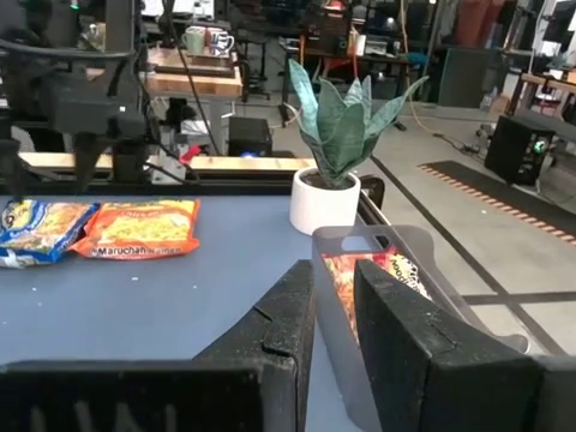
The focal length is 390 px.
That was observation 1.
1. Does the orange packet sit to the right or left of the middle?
Left.
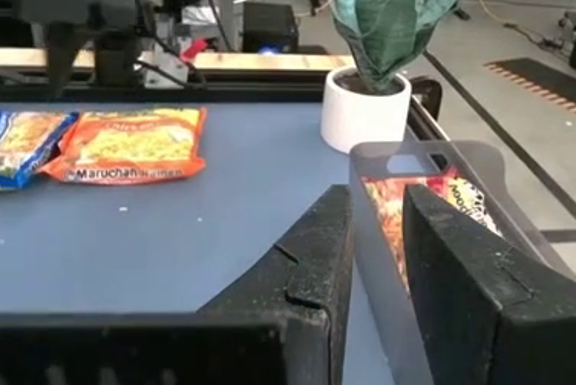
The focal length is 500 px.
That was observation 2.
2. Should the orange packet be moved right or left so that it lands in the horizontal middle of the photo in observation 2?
Right.
